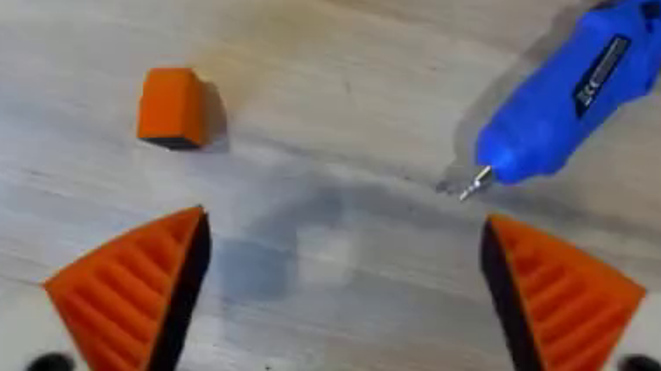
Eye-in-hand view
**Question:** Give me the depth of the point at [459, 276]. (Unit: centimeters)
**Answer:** about 37.2 centimeters

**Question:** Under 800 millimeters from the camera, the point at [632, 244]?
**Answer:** yes

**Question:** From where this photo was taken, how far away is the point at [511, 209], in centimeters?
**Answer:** about 37.4 centimeters

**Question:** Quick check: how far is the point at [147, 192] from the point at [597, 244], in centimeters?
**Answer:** about 26.4 centimeters

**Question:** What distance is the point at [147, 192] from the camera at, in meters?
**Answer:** about 0.360 meters

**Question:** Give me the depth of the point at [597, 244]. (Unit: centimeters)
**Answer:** about 37.8 centimeters

